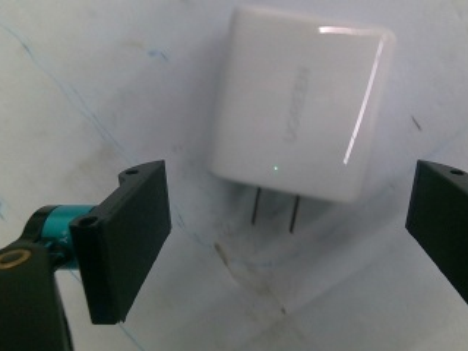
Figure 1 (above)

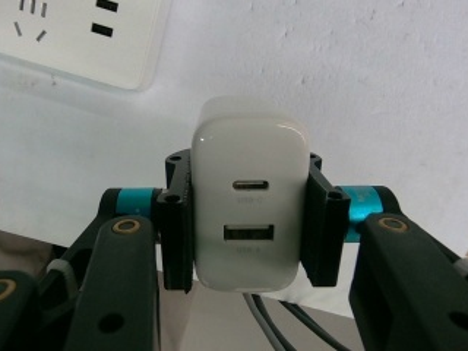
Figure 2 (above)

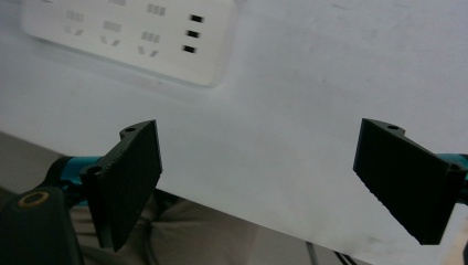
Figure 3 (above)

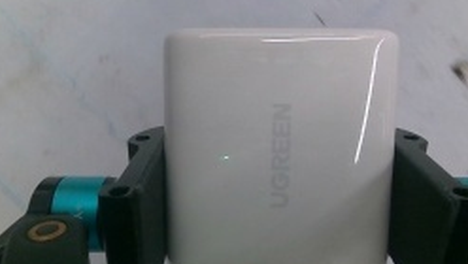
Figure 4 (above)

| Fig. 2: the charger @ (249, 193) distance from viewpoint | 9.4 cm |
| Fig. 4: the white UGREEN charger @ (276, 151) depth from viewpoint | 8.9 cm |
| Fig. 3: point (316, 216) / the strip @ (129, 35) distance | 26.5 cm |
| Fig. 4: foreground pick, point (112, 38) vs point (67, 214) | point (67, 214) |
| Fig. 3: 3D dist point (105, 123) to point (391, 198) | 28.7 cm |
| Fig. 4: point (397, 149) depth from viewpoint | 9.1 cm |
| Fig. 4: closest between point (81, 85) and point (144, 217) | point (144, 217) |
